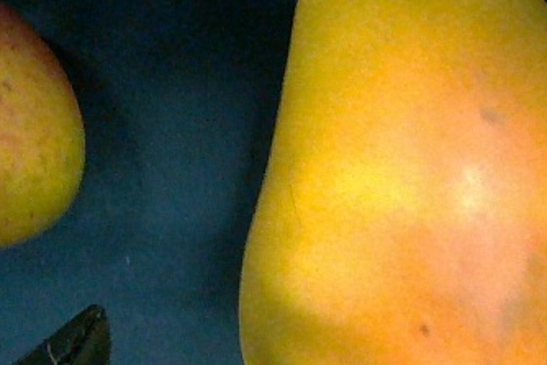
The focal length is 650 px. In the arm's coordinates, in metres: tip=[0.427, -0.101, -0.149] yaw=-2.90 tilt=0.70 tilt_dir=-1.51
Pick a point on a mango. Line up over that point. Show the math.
Mango: pixel (421, 198)
Going straight down, the gripper lands at: (374, 334)
Offset right in the image ≈ 0.005 m
Offset up in the image ≈ 0.020 m
Image right, in the arm's axes = (cos(yaw), sin(yaw)) = (cos(-2.90), sin(-2.90)) = (-0.971, -0.239)
Image up, in the arm's axes = (-sin(yaw), cos(yaw)) = (0.239, -0.971)
Move = offset right × image right + offset up × image up = 0.005 × (-0.971, -0.239) + 0.020 × (0.239, -0.971) = (0.000, -0.021) m
Target = tip + move = (0.427, -0.101) + (0.000, -0.021) = (0.427, -0.122) m
Length of the move = √(0.000² + (-0.021)²) = 0.021 m
Lined up to begin with (within 0.02 m)? 0.021 ≥ 0.02, so no
